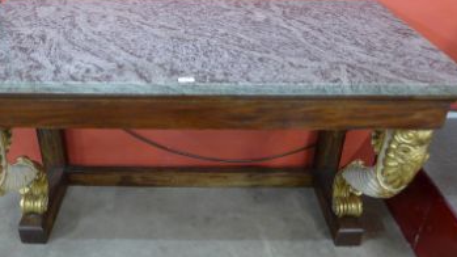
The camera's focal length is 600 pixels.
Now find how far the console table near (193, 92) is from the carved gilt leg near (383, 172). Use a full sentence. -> The vector from the carved gilt leg near (383, 172) to the console table near (193, 92) has a length of 0.70 m.
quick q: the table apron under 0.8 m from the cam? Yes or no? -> No.
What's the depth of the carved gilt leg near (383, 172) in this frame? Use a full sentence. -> From the viewpoint of this photo, the carved gilt leg near (383, 172) is 1.89 m away.
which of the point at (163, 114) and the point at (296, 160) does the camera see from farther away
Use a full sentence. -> Between the point at (163, 114) and the point at (296, 160), the greater distance from the camera belongs to the point at (296, 160).
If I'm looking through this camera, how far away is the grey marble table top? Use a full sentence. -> The grey marble table top appears at a camera distance of 1.79 m.
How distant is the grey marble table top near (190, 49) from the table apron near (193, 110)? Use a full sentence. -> In the real scene, the table apron near (193, 110) and the grey marble table top near (190, 49) are separated by 0.20 m, point to point.
